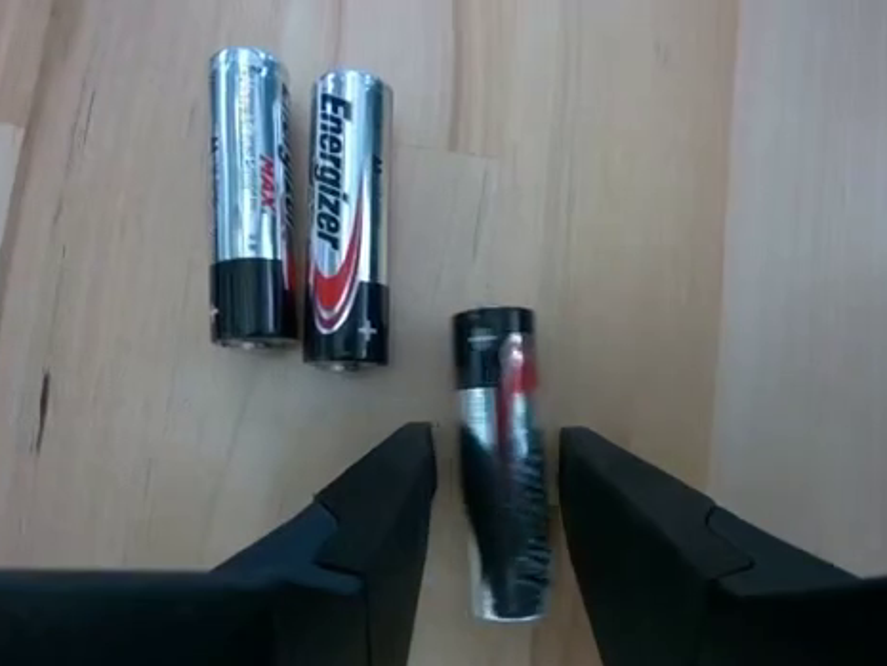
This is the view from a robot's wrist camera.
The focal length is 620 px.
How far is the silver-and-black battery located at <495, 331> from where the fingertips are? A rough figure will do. 3 cm
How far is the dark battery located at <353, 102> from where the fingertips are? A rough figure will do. 6 cm
